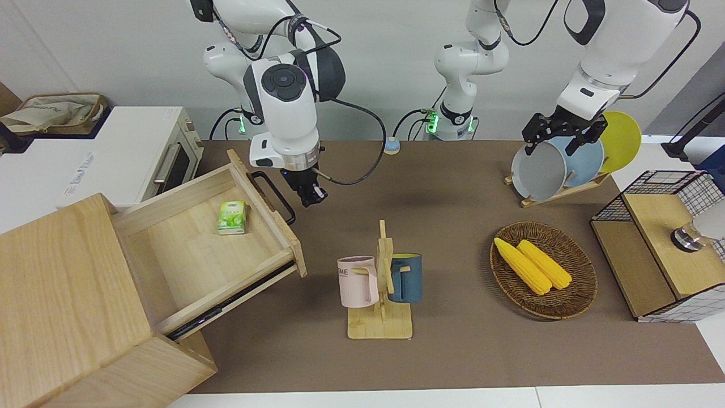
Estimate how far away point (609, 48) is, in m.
0.538
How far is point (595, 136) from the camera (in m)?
0.715
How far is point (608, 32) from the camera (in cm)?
53.4
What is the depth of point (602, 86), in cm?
57.6
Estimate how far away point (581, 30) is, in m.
0.576
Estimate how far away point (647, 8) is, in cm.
48.3
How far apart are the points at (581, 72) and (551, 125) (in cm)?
11.8
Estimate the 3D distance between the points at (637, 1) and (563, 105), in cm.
16.2
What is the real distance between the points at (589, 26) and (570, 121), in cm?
16.4
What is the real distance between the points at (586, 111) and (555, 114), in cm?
10.5
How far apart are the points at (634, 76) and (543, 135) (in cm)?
17.9
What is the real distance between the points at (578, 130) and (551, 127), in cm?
5.2
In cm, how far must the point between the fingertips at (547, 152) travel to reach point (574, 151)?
5.1
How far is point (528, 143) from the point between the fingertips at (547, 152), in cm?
6.2
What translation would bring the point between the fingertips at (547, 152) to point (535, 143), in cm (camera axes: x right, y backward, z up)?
-4.9, 4.5, 1.2
